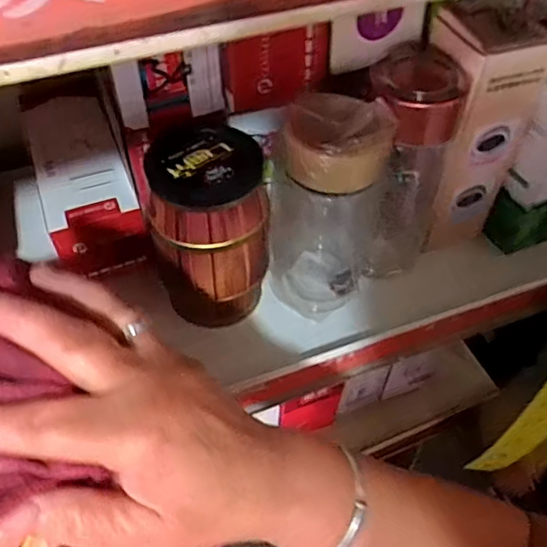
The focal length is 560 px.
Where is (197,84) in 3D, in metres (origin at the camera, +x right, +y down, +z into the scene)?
(-0.049, -0.123, 0.367)

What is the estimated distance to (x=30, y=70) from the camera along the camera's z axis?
122 millimetres

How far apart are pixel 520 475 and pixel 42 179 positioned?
577 mm

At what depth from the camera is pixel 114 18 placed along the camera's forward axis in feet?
0.425

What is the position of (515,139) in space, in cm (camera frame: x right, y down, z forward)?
(17.9, -10.0, 41.7)

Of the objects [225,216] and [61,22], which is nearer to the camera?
[61,22]

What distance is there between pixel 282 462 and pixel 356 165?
0.174 meters

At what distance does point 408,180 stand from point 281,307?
0.141 metres

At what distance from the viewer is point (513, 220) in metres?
0.465

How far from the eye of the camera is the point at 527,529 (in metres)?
0.314

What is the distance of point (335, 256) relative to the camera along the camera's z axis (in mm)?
460

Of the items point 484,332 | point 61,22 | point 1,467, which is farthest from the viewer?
point 484,332

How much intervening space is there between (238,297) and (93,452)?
209mm

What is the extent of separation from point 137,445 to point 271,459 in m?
0.064

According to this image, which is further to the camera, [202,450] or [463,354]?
[463,354]

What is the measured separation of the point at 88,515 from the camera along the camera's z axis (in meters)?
0.210

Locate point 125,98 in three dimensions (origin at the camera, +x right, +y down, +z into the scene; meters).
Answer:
(-0.093, -0.110, 0.354)

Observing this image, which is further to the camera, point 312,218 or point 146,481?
point 312,218

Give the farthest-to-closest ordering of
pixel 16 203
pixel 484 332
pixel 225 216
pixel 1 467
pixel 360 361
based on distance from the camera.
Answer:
1. pixel 484 332
2. pixel 16 203
3. pixel 360 361
4. pixel 225 216
5. pixel 1 467

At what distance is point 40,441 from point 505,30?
0.357 meters

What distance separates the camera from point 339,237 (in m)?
0.455

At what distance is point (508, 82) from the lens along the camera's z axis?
0.363 metres

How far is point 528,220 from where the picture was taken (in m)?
0.464
